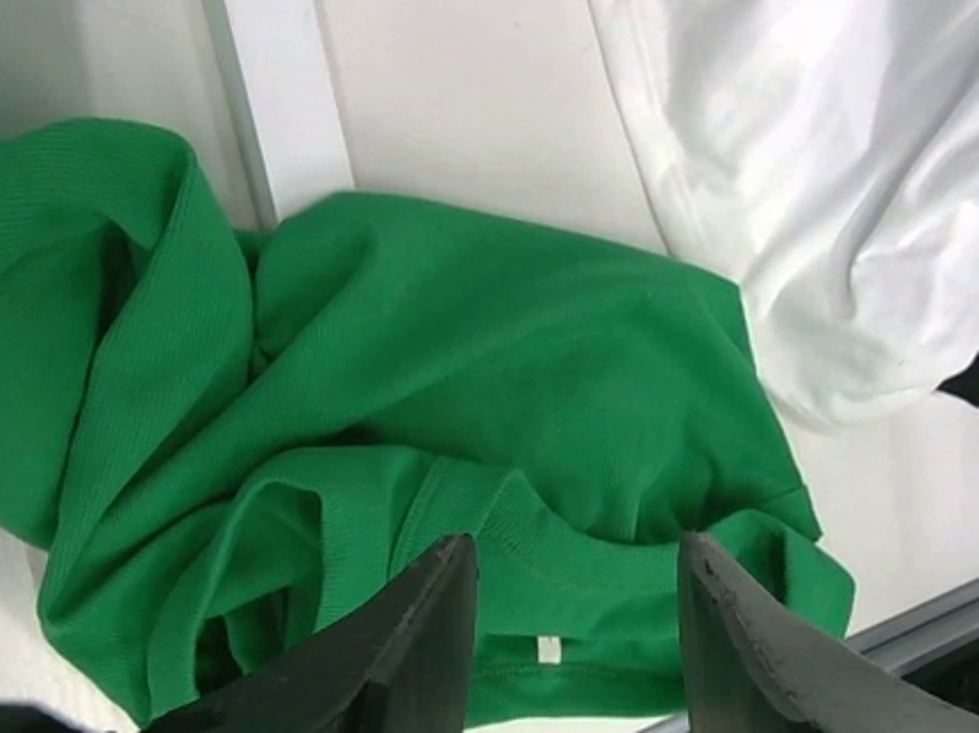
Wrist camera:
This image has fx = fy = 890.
Q1. Relative to my fingertips, how far to the side is the green fabric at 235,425?
[a] 4.0 in to the right
[b] 4.0 in to the left
A1. [b]

Q2. Does the TCP fall short of the cloth at 898,98 after 4.7 in along its heading?
[a] Yes
[b] No
A2. [a]

Q3. how far sideways is the cloth at 898,98 from the tool tip
[a] 5.4 in to the left
[b] 5.4 in to the right
A3. [b]

Q4. Distance the end effector must still advance to come level with the green fabric?
[a] 3.7 in
[b] 1.8 in
A4. [a]

